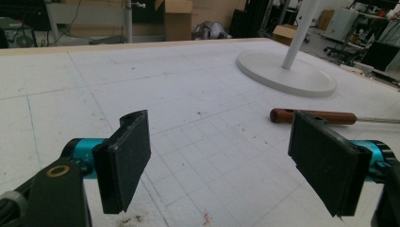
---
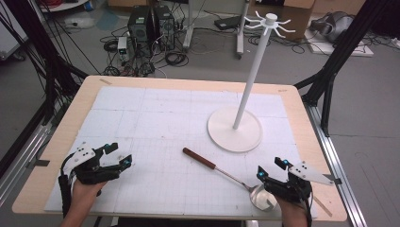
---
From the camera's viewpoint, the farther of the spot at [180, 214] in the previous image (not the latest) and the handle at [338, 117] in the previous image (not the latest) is the handle at [338, 117] in the previous image (not the latest).
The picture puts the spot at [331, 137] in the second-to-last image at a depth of 7.5 centimetres.
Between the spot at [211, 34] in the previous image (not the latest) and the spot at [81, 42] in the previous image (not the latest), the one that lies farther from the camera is the spot at [211, 34] in the previous image (not the latest).
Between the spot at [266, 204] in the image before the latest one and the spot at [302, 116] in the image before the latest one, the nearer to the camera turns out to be the spot at [302, 116] in the image before the latest one.
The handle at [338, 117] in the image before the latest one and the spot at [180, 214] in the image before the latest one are 25.6 centimetres apart.
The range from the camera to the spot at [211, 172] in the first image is 19.0 centimetres.
